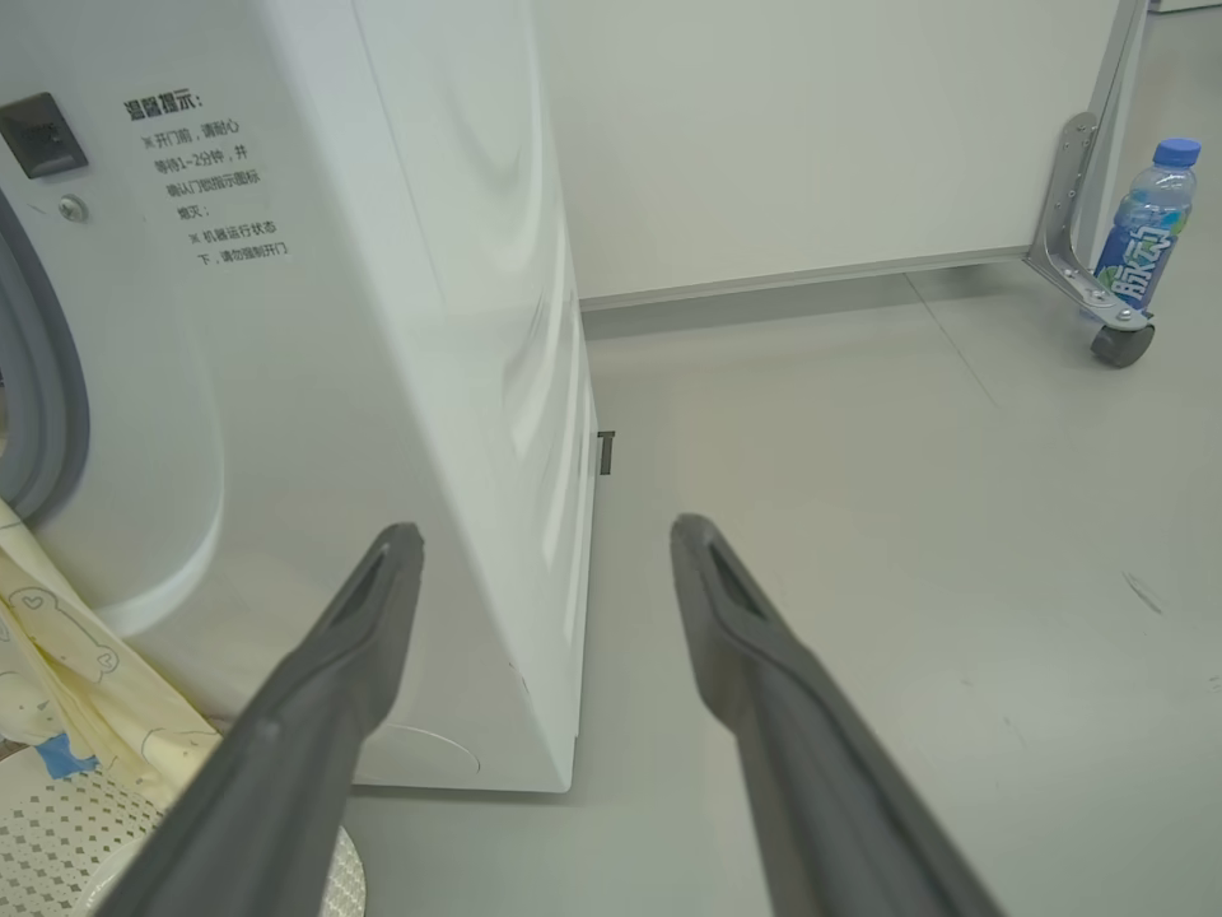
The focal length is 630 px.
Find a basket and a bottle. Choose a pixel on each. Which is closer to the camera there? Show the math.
Basket: at (43, 836), depth ≈ 45.1 cm
Bottle: at (1152, 214), depth ≈ 67.1 cm
Compare the depths: 45.1 < 67.1
Closer to the camera: basket
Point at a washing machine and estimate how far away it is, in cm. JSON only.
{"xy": [173, 214], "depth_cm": 18.0}
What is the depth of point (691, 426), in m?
0.760
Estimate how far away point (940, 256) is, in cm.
79.0
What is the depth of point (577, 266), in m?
0.801
